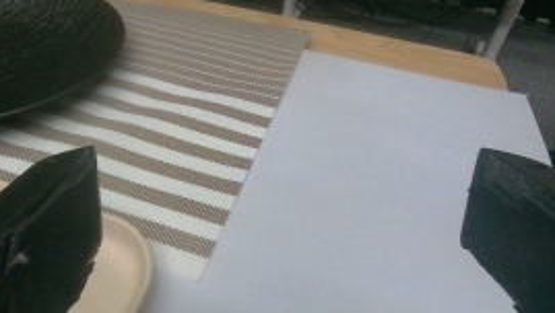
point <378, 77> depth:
37.8 cm
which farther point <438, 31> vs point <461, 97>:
point <438, 31>
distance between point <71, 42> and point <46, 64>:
3.1 cm
